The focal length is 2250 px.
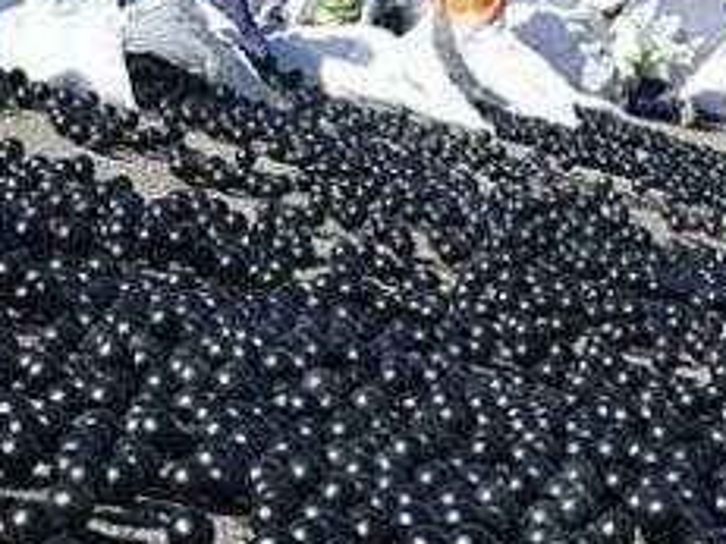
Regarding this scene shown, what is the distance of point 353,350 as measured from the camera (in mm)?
6912

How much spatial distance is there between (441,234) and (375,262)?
0.99 m

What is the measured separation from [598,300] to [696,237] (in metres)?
3.26

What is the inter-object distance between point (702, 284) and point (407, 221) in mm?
1318

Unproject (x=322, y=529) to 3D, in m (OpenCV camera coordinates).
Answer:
(-0.09, 0.56, 4.97)

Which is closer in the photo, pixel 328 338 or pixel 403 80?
pixel 328 338

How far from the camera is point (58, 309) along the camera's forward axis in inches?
271

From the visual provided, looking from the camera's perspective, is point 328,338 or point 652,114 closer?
point 328,338

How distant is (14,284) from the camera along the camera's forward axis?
22.8 feet

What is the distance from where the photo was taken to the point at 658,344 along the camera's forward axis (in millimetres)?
8561

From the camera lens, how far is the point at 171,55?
13126 mm

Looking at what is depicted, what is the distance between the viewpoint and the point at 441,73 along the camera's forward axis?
49.4ft

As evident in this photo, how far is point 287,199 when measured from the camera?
10.2 metres

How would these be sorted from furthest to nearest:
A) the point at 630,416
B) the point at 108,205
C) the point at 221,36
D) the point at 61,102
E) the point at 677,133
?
the point at 677,133 > the point at 221,36 > the point at 61,102 > the point at 108,205 > the point at 630,416

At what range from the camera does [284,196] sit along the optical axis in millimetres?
10193

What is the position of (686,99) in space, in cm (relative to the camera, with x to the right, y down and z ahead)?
(275, -147, 1910)

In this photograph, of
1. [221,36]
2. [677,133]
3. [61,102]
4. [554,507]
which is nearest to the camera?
[554,507]

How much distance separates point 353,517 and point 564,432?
1.49 metres

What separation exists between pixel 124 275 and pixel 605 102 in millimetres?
11030

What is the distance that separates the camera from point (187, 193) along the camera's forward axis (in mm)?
9230

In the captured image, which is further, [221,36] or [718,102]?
[718,102]

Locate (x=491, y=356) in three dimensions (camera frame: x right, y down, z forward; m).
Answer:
(0.44, 0.29, 7.70)

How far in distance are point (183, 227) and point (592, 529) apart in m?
3.27
